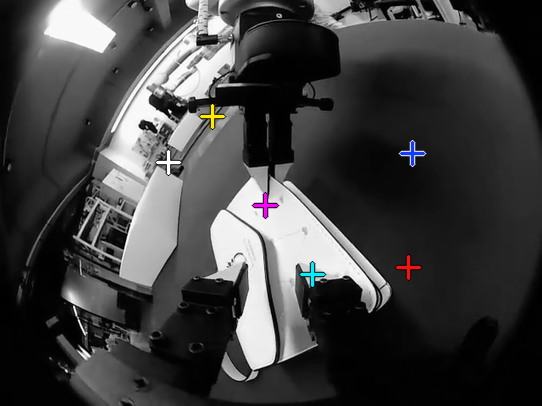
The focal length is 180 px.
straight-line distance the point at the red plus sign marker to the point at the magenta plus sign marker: 6.0 in.
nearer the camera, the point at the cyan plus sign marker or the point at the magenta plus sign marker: The point at the cyan plus sign marker.
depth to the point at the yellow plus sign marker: 44.3 in.
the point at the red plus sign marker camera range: 4.3 in.
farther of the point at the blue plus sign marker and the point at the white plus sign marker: The point at the white plus sign marker.
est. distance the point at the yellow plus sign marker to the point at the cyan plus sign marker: 51.0 in.
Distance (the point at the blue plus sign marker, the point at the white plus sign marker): 219.9 in.
